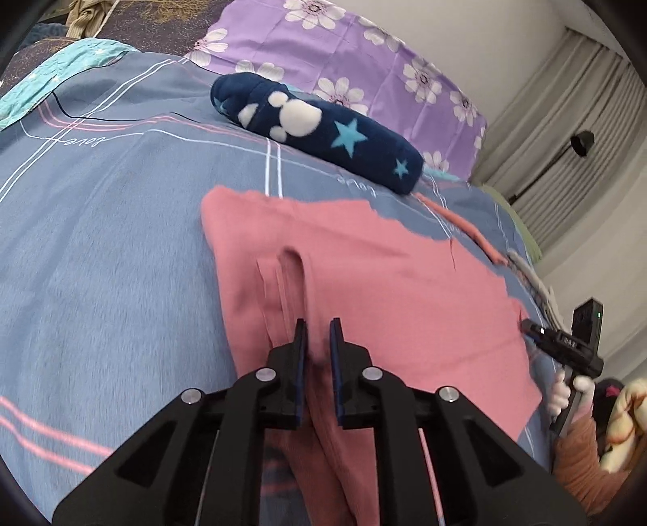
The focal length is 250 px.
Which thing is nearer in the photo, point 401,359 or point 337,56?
point 401,359

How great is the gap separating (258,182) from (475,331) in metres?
0.263

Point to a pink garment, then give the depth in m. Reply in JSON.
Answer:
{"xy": [364, 283], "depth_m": 0.177}

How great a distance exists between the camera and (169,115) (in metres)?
0.231

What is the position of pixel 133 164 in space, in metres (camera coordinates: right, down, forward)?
(-0.161, -0.085, 0.157)

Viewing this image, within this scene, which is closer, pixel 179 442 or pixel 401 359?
pixel 179 442

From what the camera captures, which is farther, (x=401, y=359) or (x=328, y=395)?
(x=401, y=359)

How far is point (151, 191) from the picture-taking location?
15.0 centimetres

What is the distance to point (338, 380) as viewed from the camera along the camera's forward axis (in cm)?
8.0

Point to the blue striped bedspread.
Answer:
[101, 263]

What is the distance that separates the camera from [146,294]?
0.359ft

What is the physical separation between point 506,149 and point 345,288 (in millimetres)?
1697

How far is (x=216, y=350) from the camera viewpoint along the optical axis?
112 millimetres

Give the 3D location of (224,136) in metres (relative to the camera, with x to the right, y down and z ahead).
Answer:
(-0.112, -0.148, 0.247)

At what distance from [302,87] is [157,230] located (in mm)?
855

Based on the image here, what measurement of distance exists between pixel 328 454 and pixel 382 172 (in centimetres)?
35.4

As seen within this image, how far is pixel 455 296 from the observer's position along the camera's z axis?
242 mm

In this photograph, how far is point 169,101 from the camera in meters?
0.285

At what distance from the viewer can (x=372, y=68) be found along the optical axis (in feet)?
2.527
